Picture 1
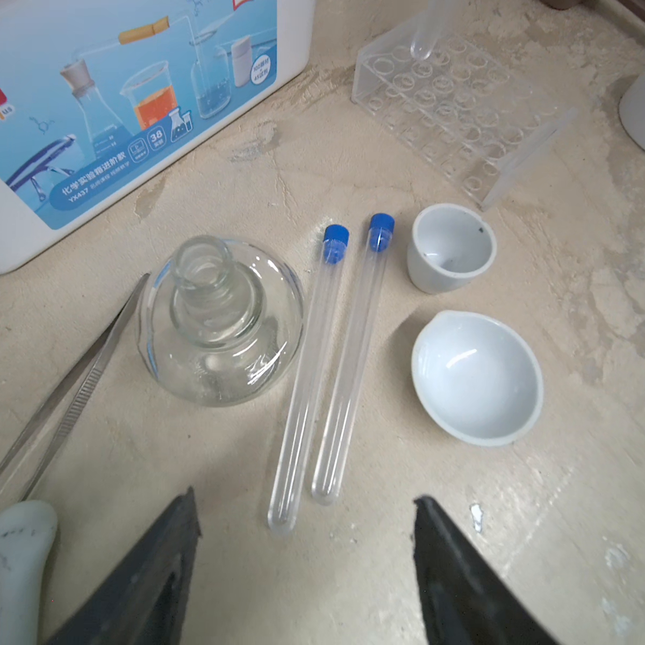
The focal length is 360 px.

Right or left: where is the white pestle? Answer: left
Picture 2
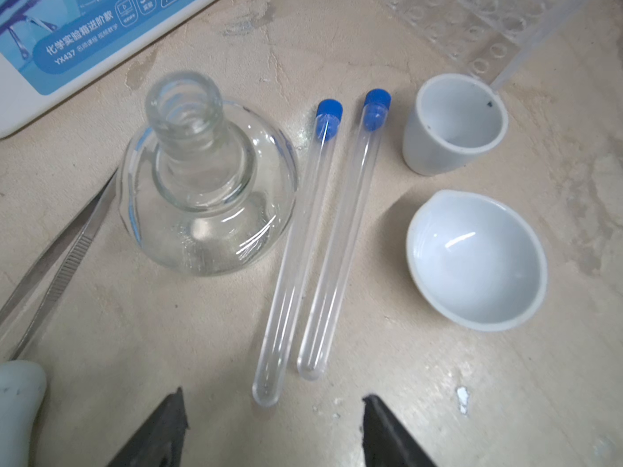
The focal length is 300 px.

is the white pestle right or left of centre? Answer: left
